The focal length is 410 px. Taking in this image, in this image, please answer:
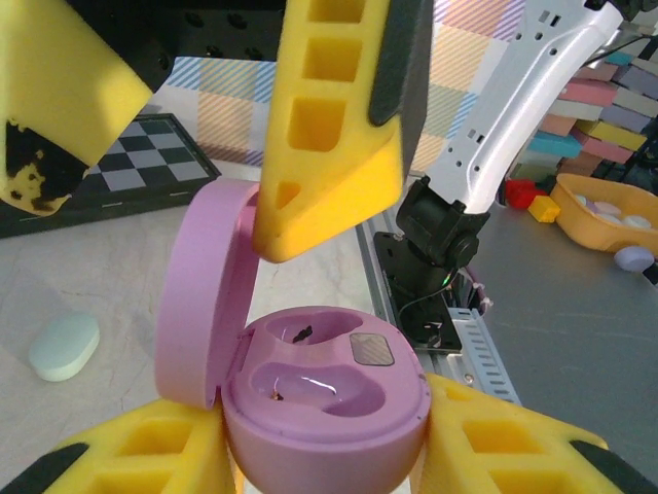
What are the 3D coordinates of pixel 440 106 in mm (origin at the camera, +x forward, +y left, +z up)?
(700, -204, 247)

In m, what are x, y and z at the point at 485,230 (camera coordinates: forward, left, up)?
(0.678, -0.274, 0.031)

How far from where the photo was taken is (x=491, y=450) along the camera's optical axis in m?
0.068

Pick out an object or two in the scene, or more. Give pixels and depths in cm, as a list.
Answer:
- purple case (324, 395): 7.1 cm

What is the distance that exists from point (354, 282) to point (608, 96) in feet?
2.063

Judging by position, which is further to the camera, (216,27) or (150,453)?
(216,27)

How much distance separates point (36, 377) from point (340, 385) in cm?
36.1

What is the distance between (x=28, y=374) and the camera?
0.330m

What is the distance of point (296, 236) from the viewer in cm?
8.3

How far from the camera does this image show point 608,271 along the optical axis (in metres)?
0.667

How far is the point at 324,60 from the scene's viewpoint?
7.8 centimetres

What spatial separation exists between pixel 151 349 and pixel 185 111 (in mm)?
436

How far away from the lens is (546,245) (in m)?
0.685

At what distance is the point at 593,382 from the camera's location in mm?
472

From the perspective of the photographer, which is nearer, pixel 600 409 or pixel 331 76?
pixel 331 76

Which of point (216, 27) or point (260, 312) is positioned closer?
point (216, 27)

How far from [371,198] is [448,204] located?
33.7 cm

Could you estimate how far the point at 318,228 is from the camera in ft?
0.281
